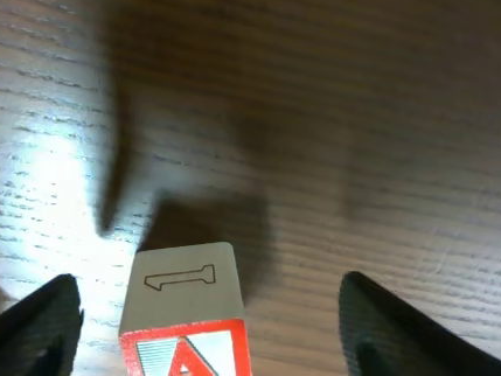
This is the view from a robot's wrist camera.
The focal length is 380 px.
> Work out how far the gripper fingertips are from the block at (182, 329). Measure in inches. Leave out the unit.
0.4
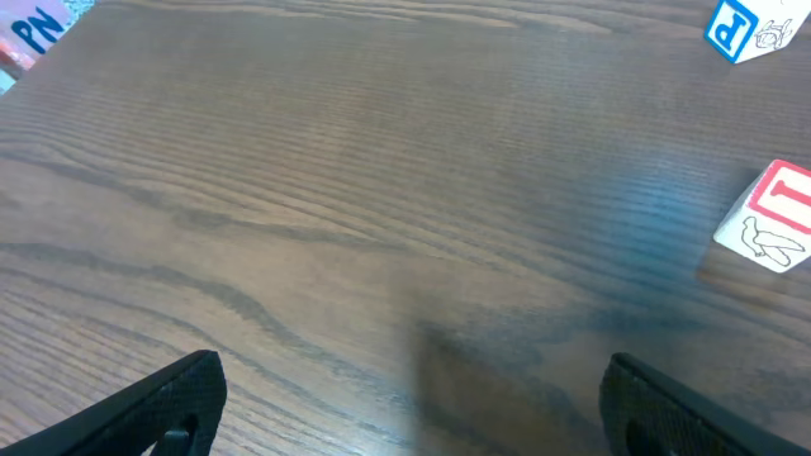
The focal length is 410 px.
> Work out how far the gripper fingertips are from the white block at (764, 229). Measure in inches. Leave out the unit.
6.5
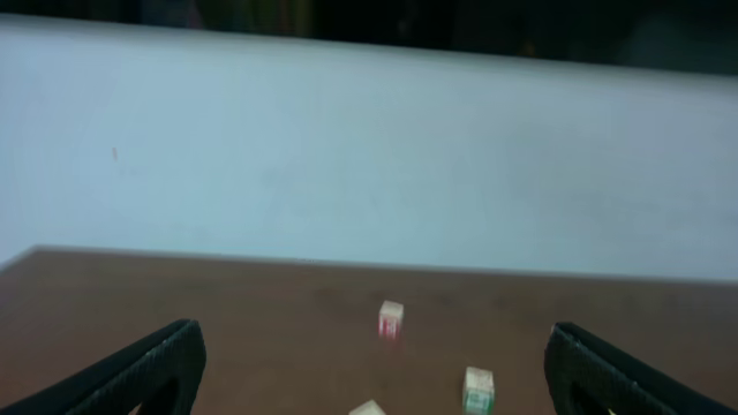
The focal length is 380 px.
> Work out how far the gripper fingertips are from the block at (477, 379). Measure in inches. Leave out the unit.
15.2
